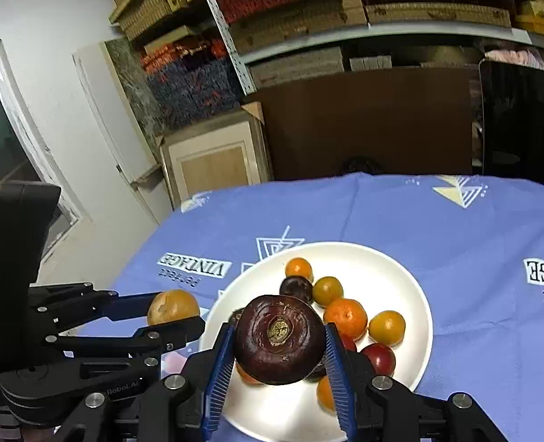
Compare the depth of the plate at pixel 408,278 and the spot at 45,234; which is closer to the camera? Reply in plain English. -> Of the spot at 45,234 and the plate at pixel 408,278, the one nearer the lens is the spot at 45,234.
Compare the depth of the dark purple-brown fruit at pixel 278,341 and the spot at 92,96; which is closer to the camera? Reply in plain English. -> Of the spot at 92,96 and the dark purple-brown fruit at pixel 278,341, the one nearer the lens is the dark purple-brown fruit at pixel 278,341.
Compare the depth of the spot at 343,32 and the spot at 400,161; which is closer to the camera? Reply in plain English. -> Of the spot at 400,161 and the spot at 343,32, the one nearer the lens is the spot at 343,32.
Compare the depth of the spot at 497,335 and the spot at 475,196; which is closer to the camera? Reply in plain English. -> Of the spot at 475,196 and the spot at 497,335, the one nearer the lens is the spot at 497,335.
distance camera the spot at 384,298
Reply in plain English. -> From the viewpoint of this photo, the spot at 384,298 is 28.8 centimetres away.
